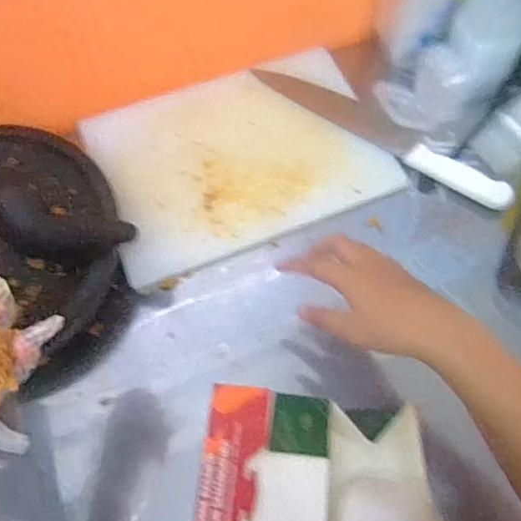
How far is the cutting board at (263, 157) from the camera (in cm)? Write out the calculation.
Endpoints: (123, 268), (405, 174)
True span ~ 37.0 cm
Apparent span = sqrt((405 - 123)**2 + (268 - 174)**2) = 297 px
Focal length ~ 510 px
Distance from the camera = focal length * true span / apparent span = 510 * 37.0 / 297 = 63.5 cm
